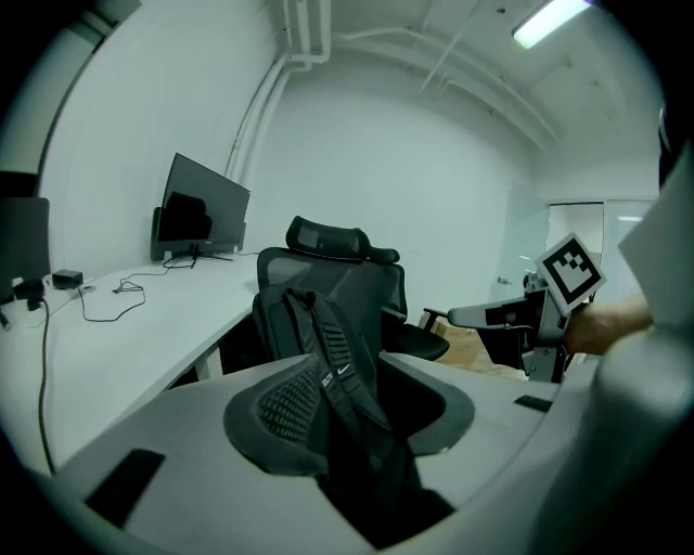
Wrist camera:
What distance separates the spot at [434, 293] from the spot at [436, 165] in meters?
I'd say 1.52 m.
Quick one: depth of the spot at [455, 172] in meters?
I'd say 1.57 m.
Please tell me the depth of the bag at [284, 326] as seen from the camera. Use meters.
Close to 0.36 m.
